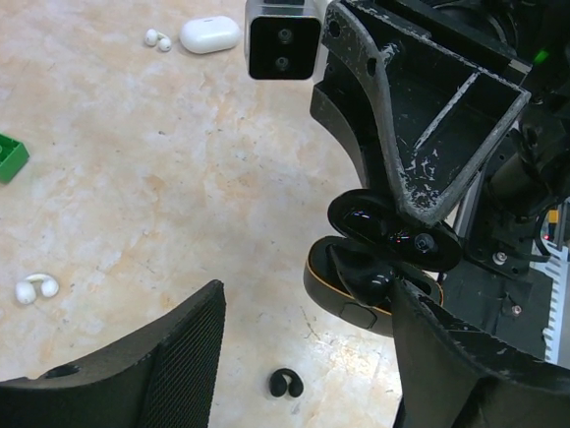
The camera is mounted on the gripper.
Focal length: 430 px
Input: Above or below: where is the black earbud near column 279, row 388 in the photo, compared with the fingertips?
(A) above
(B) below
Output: B
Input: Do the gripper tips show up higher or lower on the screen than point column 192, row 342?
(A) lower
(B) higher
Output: B
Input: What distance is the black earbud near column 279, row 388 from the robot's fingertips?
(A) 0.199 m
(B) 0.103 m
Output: A
